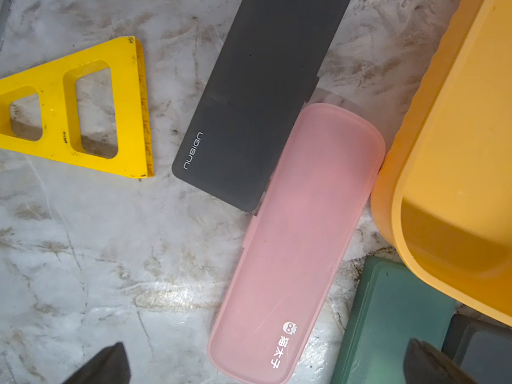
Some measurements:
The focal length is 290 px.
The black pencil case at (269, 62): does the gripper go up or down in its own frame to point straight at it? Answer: Go up.
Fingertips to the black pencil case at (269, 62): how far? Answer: Looks like 6.9 inches.
